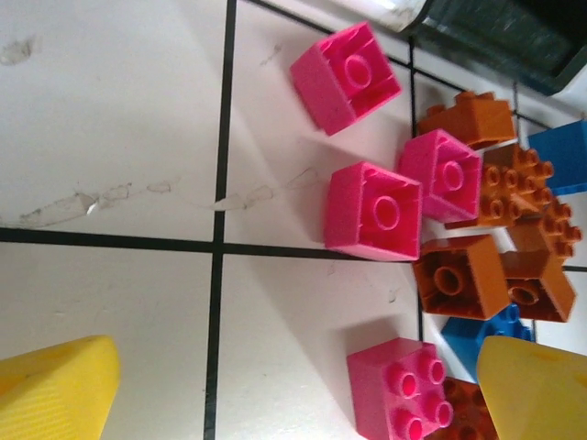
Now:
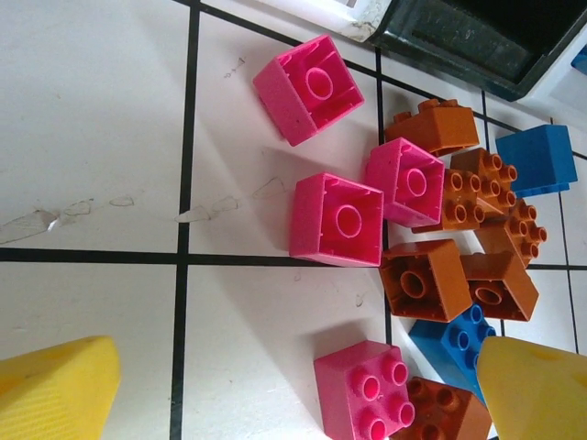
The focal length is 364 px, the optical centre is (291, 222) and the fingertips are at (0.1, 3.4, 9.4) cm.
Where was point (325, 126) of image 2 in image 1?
[363, 115]
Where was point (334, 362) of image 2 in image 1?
[368, 358]
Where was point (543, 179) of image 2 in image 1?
[577, 177]
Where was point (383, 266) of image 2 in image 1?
[418, 261]
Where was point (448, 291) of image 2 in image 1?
[486, 288]
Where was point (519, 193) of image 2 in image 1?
[553, 191]
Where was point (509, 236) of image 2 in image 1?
[543, 235]
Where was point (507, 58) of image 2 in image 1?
[546, 49]
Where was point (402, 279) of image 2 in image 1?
[436, 275]
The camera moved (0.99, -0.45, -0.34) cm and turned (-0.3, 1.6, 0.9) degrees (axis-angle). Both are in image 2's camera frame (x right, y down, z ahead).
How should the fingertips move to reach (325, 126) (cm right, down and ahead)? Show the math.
Match in image 1: (363, 115)
Lens distortion: small
With the camera's turn undone = (363, 115) rotated by (0.3, -1.6, -0.9) degrees = (351, 112)
Disparity in x = 351 - 325 = 26 px
Pixels from centre = 351 - 291 = 60 px
Depth = (focal length · move right - pixels from centre · move ahead) / disparity = (364 · 0.99 - 60 · (-0.34)) / 26 = (360.36 - (-20.4)) / 26 = 380.76 / 26 = 14.6 cm
Right of the camera = (x - centre x) · depth / focal length = (325 - 291) · 14.6 / 364 = 1.4 cm
Down from the camera = (y - centre y) · depth / focal length = (126 - 222) · 14.6 / 364 = -3.9 cm
From the fingertips = (right, down, depth) - fingertips = (1.4, -3.9, 14.6) - (0.1, 3.4, 9.4) = (1.3, -7.3, 5.2) cm
Is that point where the fingertips would close? no
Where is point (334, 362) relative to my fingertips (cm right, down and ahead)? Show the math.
Match in image 1: (368, 358)
Lens distortion: small
With the camera's turn undone = (368, 358) rotated by (0.3, -1.6, -0.9) degrees = (359, 354)
Disparity in x = 359 - 334 = 25 px
Pixels from centre = 359 - 291 = 68 px
Depth = (focal length · move right - pixels from centre · move ahead) / disparity = (364 · 0.99 - 68 · (-0.34)) / 25 = (360.36 - (-23.12)) / 25 = 383.48 / 25 = 15.3 cm
Right of the camera = (x - centre x) · depth / focal length = (334 - 291) · 15.3 / 364 = 1.8 cm
Down from the camera = (y - centre y) · depth / focal length = (362 - 222) · 15.3 / 364 = 5.9 cm
From the fingertips = (right, down, depth) - fingertips = (1.8, 5.9, 15.3) - (0.1, 3.4, 9.4) = (1.7, 2.5, 5.9) cm
Is that point where the fingertips would close? no
